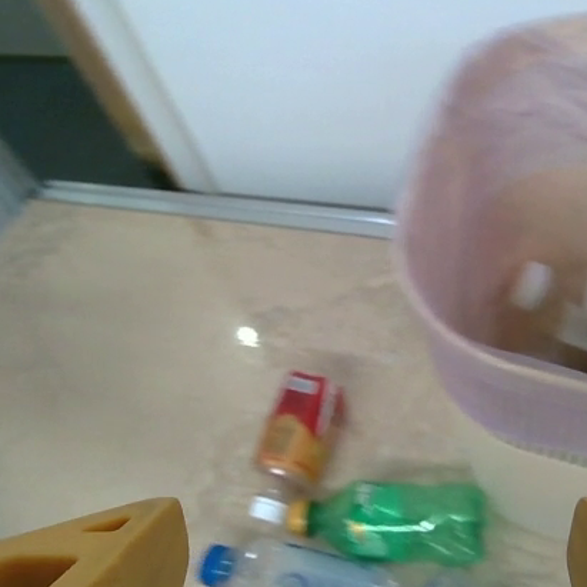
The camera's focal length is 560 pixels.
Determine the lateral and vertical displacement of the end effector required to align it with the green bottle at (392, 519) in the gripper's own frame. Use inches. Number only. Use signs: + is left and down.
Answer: [-0.4, 10.0]
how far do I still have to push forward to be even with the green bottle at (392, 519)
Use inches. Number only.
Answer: 9.7
